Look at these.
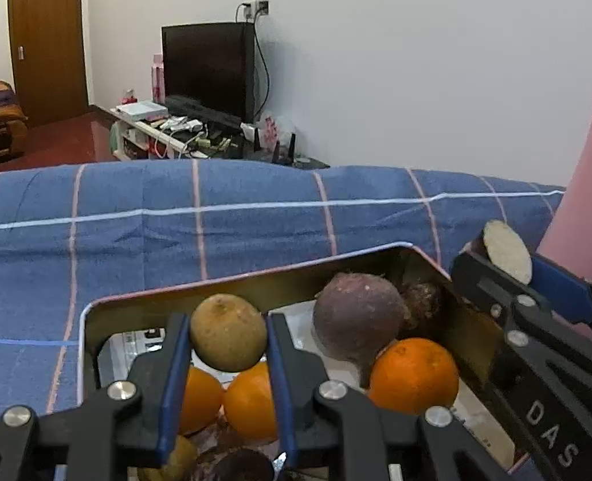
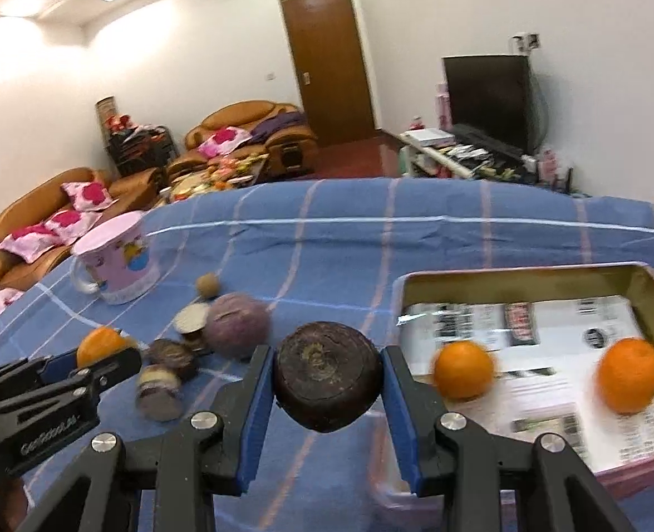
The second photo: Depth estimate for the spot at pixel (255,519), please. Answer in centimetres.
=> 13.9
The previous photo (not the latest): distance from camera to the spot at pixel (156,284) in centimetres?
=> 20.9
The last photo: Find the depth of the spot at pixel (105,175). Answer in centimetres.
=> 314.7
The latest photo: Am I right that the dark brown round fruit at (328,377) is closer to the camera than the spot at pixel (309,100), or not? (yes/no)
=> Yes.
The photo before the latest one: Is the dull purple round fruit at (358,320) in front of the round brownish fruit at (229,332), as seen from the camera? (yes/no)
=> No.
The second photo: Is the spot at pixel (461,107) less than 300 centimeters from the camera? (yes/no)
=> Yes.
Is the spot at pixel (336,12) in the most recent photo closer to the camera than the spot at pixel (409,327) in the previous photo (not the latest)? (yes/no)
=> No.
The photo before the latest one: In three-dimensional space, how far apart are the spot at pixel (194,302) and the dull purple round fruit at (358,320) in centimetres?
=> 8.4
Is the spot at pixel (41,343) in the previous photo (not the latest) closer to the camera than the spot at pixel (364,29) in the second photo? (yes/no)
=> Yes.
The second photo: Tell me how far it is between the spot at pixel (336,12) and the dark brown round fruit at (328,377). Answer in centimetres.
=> 455.5
